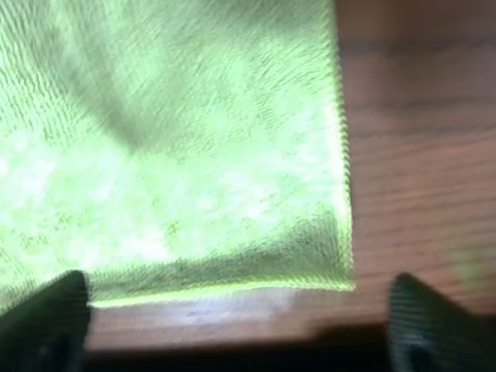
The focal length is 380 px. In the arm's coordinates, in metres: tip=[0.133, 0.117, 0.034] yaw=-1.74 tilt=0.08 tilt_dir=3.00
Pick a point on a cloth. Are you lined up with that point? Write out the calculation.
Cloth: pixel (103, 134)
Where the gripper would land: (235, 199)
Gap right in the picture ≈ -0.042 m
Gap up in the picture ≈ 0.025 m
Picture right, in the arm's axes = (cos(yaw), sin(yaw)) = (cos(-1.74), sin(-1.74)) = (-0.168, -0.986)
Picture up, in the arm's axes = (-sin(yaw), cos(yaw)) = (0.986, -0.168)
Move = gap right × picture right + gap up × picture up = -0.042 × (-0.168, -0.986) + 0.025 × (0.986, -0.168) = (0.032, 0.037) m
Target = tip + move = (0.133, 0.117) + (0.032, 0.037) = (0.165, 0.154) m
Distance to move = √(0.032² + 0.037²) = 0.049 m
Lined up (within 0.02 m)? 0.049 ≥ 0.02, so no
